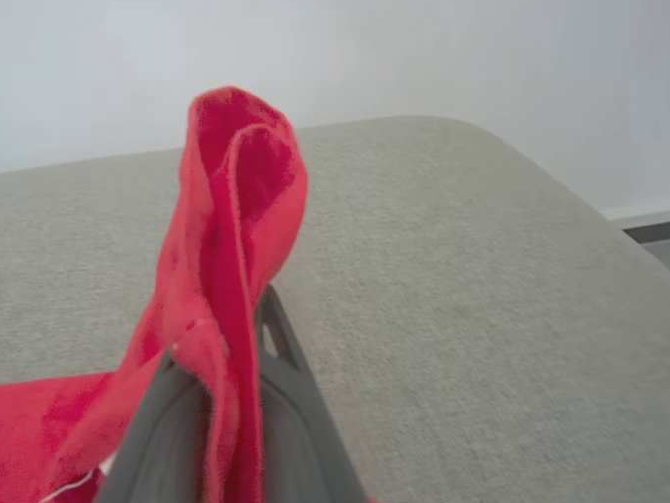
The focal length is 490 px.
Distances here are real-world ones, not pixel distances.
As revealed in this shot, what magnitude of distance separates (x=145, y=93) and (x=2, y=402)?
1.293ft

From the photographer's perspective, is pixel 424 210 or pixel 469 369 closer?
pixel 469 369

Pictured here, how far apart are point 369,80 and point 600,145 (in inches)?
12.77

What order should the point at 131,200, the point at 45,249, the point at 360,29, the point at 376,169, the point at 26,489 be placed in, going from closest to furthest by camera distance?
the point at 26,489 < the point at 45,249 < the point at 131,200 < the point at 376,169 < the point at 360,29

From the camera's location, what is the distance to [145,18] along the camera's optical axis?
45.4 centimetres

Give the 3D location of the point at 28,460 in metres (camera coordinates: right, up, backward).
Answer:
(-0.111, -0.076, -0.156)

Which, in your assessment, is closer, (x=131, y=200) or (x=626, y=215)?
(x=131, y=200)

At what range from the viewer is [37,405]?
0.175 m

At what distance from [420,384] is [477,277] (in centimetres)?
7.8

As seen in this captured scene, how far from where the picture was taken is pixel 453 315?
0.776ft

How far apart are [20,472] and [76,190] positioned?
21.9 centimetres

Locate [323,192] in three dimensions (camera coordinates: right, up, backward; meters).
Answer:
(-0.008, 0.038, -0.321)

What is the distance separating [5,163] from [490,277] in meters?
0.502

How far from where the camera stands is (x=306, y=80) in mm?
531

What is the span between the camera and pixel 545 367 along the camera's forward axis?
21.7 cm

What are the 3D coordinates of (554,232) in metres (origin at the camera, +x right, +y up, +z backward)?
(0.125, 0.011, -0.303)

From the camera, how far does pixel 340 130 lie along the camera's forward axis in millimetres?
417

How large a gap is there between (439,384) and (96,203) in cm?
23.9

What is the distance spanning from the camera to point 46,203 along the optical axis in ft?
0.996

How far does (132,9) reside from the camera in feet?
1.466

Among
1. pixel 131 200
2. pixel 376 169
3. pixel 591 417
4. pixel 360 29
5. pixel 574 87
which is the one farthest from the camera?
pixel 574 87

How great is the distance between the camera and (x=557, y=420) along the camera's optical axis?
0.197 meters

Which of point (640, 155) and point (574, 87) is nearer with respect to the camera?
point (574, 87)
